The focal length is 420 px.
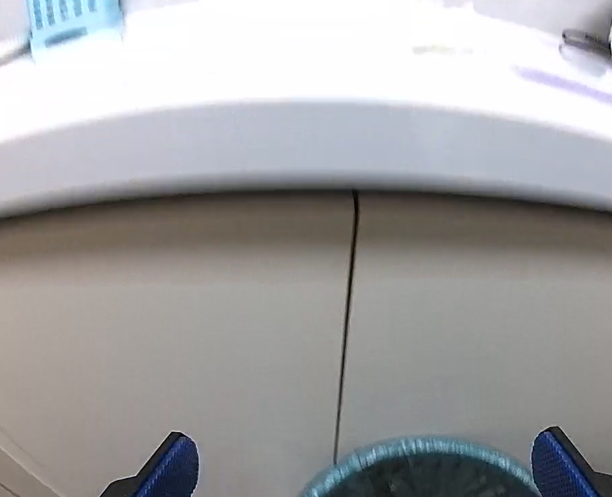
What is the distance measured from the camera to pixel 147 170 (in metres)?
0.163

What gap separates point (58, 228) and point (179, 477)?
163 mm

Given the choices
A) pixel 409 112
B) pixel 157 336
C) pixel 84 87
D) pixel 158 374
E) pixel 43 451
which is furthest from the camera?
pixel 43 451

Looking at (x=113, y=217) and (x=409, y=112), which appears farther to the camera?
(x=113, y=217)

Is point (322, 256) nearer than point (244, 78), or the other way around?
point (244, 78)

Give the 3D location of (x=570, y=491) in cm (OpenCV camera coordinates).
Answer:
(6.0, 5.4, 6.9)

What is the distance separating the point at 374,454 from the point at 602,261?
253 mm

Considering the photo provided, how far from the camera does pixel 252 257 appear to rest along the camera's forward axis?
21.7 centimetres

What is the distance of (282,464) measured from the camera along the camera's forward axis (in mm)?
379

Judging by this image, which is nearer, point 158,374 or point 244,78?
point 244,78

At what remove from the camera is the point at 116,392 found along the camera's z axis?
29.6 centimetres

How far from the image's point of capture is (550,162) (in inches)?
6.19

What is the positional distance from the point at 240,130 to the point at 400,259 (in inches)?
4.36

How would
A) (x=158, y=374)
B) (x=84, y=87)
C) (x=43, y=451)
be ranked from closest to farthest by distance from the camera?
(x=84, y=87) → (x=158, y=374) → (x=43, y=451)

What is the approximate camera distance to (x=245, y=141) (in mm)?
158

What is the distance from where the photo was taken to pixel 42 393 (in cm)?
30.0

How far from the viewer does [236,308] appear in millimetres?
239

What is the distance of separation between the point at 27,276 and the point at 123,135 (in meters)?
0.131

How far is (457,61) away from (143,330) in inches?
9.69

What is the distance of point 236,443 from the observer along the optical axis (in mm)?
349

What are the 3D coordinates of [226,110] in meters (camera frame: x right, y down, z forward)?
(-0.031, -0.053, 0.150)

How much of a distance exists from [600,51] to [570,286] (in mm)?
536

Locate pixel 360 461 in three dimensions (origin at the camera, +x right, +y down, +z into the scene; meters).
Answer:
(0.046, 0.187, 0.332)
